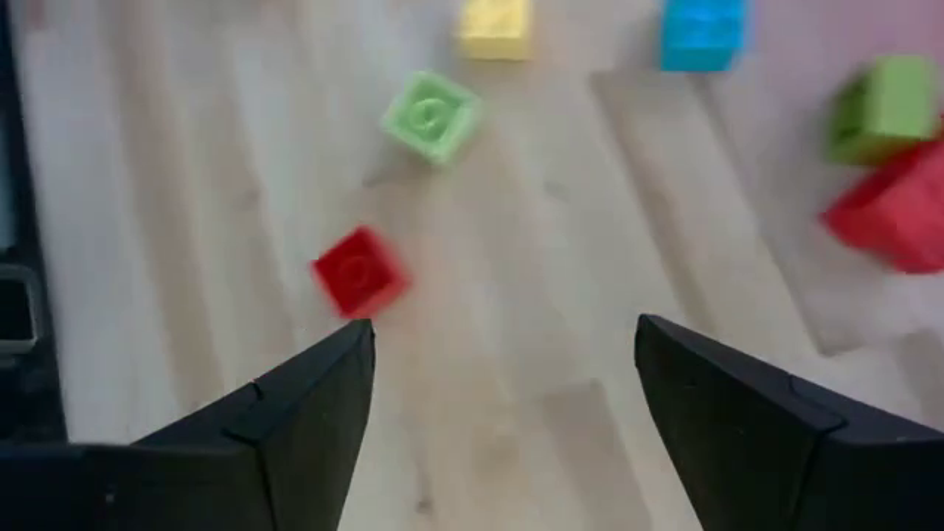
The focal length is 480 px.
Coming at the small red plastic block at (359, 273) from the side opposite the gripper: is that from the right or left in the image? Left
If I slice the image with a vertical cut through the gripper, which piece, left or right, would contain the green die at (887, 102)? Right
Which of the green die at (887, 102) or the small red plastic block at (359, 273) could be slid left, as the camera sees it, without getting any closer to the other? The small red plastic block
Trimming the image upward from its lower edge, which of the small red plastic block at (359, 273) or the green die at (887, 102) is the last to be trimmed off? The green die
